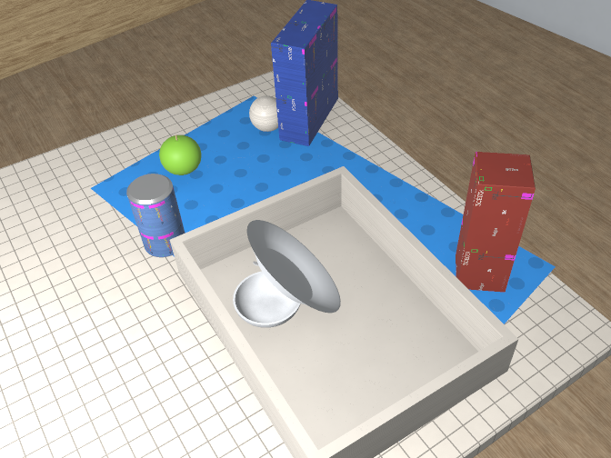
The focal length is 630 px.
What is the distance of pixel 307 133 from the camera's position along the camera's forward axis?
1.163 metres

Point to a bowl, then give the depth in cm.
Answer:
(263,303), 92.5 cm

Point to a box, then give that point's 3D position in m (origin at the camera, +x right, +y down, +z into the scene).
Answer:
(305,71), at (0.001, -0.266, 1.073)

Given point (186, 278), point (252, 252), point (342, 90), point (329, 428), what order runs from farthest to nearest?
point (342, 90) → point (252, 252) → point (186, 278) → point (329, 428)

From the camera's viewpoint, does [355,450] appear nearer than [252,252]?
Yes

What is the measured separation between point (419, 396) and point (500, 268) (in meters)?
0.255

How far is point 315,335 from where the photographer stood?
2.907ft

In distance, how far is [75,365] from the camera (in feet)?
2.870

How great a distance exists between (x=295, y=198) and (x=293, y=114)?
0.219 metres

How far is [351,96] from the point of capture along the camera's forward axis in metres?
2.854

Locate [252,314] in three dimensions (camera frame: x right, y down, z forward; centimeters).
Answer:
(-7.6, 12.3, 91.1)

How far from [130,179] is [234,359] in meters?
0.441

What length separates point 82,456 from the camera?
78.4cm

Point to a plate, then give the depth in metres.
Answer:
(292, 267), 0.930 metres

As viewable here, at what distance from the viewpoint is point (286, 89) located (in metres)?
1.112

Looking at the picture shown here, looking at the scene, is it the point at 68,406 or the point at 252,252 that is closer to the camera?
the point at 68,406

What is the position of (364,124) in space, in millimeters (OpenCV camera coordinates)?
(114, -204, 1229)

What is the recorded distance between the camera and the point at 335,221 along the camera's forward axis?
1041 millimetres

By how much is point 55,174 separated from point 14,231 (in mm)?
144

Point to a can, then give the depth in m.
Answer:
[155, 213], 0.934 m

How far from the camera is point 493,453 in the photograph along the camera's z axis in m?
1.670
